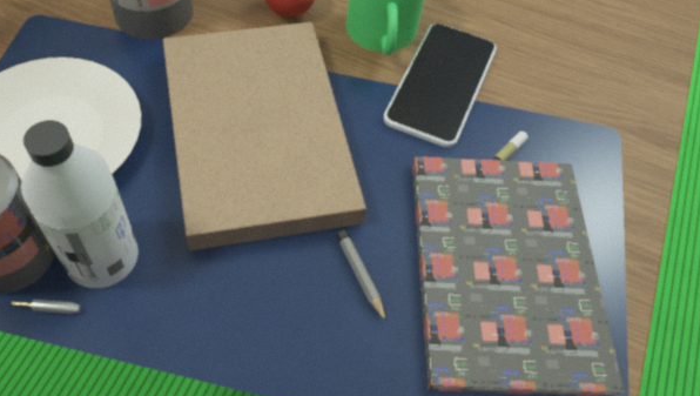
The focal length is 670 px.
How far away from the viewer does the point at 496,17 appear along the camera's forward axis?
78.4cm

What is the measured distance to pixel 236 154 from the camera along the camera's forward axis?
0.612 metres

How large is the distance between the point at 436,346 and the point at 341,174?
17.4 cm

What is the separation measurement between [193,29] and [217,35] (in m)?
0.056

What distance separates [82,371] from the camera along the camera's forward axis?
1179mm

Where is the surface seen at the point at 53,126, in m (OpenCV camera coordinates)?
(-0.200, -0.048, 0.440)

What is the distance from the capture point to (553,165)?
2.151ft

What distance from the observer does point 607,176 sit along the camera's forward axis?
67.1 centimetres

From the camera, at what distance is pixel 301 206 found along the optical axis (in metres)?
0.588

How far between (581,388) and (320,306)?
0.217 meters

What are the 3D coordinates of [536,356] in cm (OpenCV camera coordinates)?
(14.8, 12.7, 54.8)

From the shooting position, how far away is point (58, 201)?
0.454 m

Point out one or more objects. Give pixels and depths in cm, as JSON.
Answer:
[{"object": "pencil", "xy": [359, 270], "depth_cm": 57.8}, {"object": "book", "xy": [510, 281], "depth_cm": 58.3}, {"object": "bottle", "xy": [78, 206], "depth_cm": 46.1}, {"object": "box", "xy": [258, 136], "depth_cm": 62.5}]

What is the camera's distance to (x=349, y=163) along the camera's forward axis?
61.8 cm
